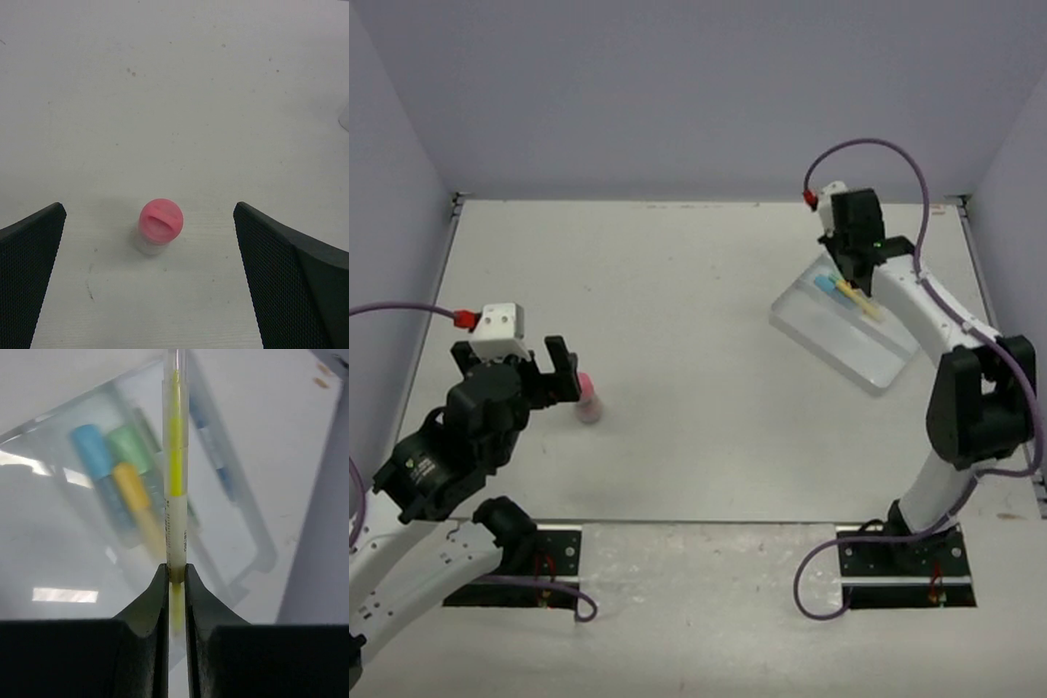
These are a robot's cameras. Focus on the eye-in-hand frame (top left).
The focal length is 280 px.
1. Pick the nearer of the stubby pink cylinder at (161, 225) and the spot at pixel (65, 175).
The stubby pink cylinder at (161, 225), I think.
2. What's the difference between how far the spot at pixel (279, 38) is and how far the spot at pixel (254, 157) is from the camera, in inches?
4.0 inches, approximately.
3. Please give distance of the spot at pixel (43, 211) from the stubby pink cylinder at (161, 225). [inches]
That's roughly 5.4 inches.
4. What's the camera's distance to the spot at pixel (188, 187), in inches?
Close to 16.1 inches.
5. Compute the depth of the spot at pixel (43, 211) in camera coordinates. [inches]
About 5.2 inches.
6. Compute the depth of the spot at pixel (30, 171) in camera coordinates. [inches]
The spot at pixel (30, 171) sits about 14.9 inches away.
